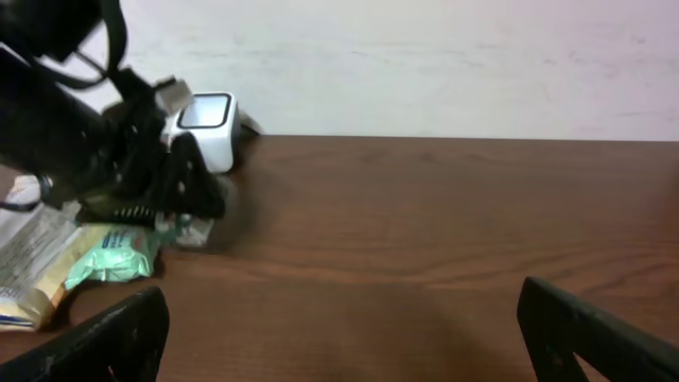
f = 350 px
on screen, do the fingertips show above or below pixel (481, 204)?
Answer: In the image, the fingertips are below pixel (481, 204).
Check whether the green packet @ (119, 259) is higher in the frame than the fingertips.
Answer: Yes.
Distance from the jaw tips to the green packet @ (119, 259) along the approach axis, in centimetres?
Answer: Roughly 17.8 cm ahead of the tips.
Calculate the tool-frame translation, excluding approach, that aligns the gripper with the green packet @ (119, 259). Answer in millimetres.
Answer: It's 194 mm to the left and 112 mm down in the gripper's frame.
